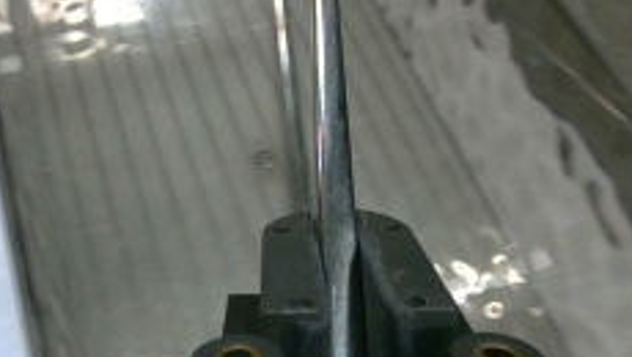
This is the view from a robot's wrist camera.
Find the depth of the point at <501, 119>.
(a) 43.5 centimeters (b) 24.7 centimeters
b
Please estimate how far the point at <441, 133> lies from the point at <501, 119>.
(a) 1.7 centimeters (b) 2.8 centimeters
b
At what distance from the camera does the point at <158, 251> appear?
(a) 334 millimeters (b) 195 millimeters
b
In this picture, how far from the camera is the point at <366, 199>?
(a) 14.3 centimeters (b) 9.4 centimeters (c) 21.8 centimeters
c
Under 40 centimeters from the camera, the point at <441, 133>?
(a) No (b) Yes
b
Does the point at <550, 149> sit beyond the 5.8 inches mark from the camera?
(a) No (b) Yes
b
